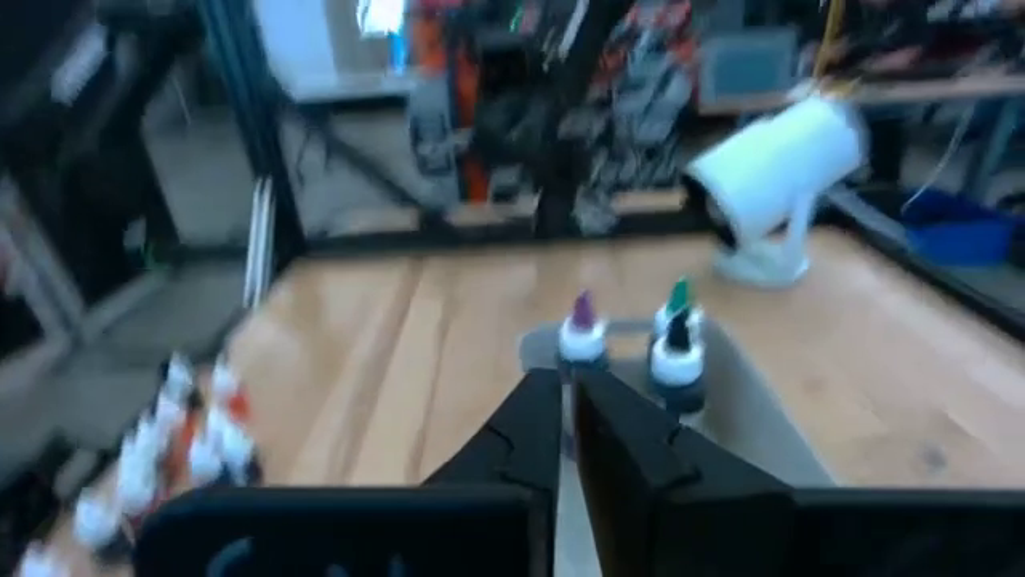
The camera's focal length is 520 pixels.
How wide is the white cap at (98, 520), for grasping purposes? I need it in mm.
24 mm.
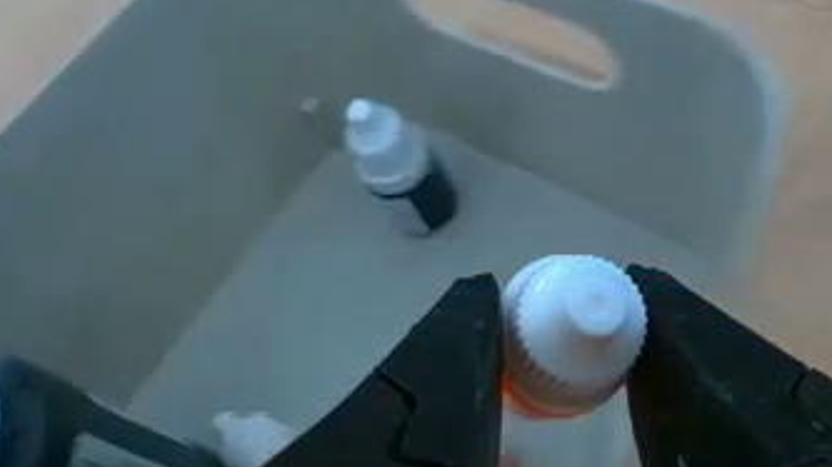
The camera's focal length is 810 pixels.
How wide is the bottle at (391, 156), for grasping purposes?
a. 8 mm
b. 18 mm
b
